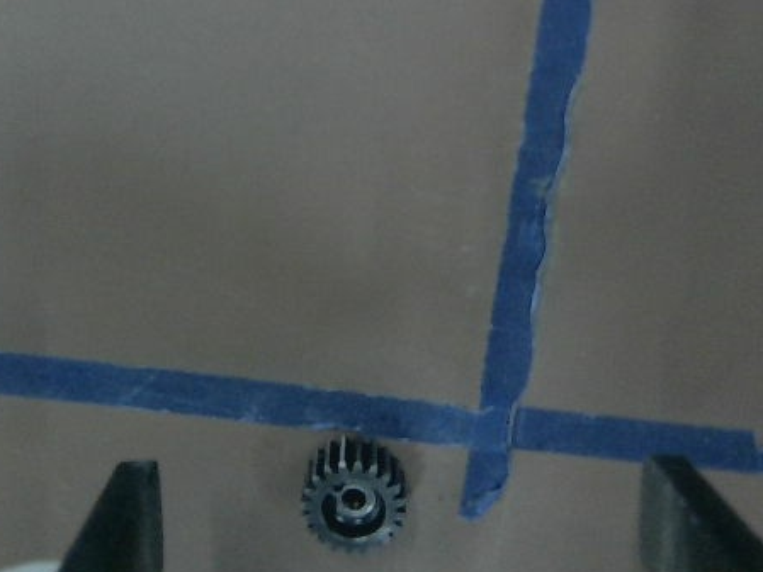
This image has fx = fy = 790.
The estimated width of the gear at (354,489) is 0.022 meters.
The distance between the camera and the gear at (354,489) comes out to 0.167 meters.
